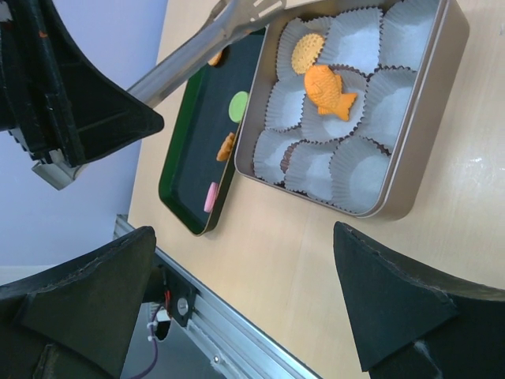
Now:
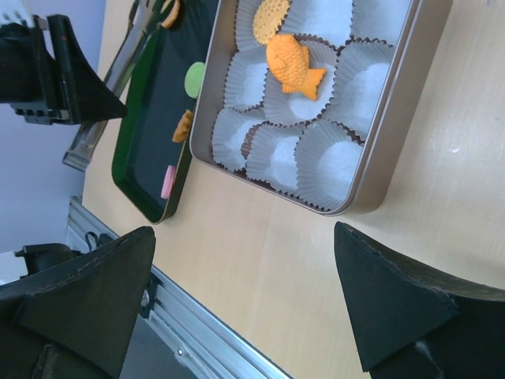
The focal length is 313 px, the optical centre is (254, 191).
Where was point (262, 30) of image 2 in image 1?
[299, 62]
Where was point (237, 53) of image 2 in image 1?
[278, 82]
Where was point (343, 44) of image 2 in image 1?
[372, 72]
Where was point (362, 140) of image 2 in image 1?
[390, 153]
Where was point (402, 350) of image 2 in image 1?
on the gripper
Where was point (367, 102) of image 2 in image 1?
[394, 121]
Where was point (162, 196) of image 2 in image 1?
[205, 209]
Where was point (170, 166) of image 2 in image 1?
[213, 183]
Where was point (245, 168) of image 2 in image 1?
[283, 181]
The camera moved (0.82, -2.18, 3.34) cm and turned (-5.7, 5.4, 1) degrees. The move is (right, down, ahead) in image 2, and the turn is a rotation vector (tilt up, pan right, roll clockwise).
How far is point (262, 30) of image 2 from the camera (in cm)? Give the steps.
Match in image 1: (299, 62)
Lens distortion: small
Corrected for the turn = (299, 62) rotated by (5.7, -5.4, -1) degrees = (268, 25)
Shift in x = 268 − 262 = 6 px, too small to triangulate
Depth ≈ 30.7 cm
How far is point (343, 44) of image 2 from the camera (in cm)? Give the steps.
Match in image 1: (372, 72)
Lens distortion: small
Corrected for the turn = (372, 72) rotated by (5.7, -5.4, -1) degrees = (341, 37)
Shift in y = 37 − 44 = -7 px, too small to triangulate
Depth ≈ 24.2 cm
